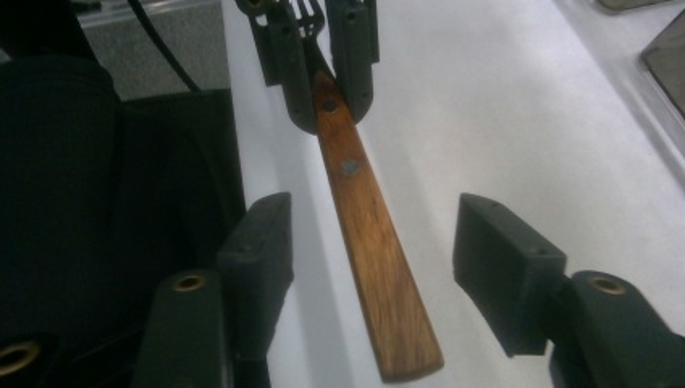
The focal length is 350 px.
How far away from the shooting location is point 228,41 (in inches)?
8.68

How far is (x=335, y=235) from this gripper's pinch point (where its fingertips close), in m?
0.062

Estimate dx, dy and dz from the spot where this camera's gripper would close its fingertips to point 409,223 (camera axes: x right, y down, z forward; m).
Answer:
(0.025, 0.008, 0.061)

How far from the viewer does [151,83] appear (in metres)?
1.064

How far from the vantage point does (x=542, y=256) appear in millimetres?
67

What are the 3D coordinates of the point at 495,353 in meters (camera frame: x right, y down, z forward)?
(0.066, 0.069, 0.151)

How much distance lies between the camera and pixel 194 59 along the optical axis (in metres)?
1.061

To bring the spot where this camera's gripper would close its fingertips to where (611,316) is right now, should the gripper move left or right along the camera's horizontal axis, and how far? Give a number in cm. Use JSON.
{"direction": "right", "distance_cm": 3.5}

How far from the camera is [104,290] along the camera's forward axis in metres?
0.172

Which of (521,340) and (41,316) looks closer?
(521,340)

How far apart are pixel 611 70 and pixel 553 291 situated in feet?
0.678

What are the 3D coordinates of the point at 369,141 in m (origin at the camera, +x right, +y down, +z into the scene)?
(0.015, -0.029, 0.192)

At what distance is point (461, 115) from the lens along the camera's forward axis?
198mm

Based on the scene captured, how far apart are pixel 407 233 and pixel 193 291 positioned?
0.403ft

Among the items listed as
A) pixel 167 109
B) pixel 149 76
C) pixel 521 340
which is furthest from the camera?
pixel 149 76

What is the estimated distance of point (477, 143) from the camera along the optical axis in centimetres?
19.1

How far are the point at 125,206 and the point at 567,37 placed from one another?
0.943 feet

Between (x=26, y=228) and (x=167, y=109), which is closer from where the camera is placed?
(x=26, y=228)

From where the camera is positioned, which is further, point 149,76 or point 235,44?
point 149,76

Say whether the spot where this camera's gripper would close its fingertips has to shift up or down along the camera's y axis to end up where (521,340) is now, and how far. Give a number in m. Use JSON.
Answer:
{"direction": "down", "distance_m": 0.024}

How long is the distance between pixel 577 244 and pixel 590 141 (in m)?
0.062

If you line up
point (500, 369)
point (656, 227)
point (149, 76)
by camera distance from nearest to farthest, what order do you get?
point (500, 369) < point (656, 227) < point (149, 76)

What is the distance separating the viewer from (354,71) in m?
0.118

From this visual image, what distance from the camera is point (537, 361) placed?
14.8 centimetres

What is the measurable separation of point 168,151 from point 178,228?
0.215 feet

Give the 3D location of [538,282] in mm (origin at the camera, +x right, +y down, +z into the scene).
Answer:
(38, 17, 67)

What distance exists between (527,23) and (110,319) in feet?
0.963
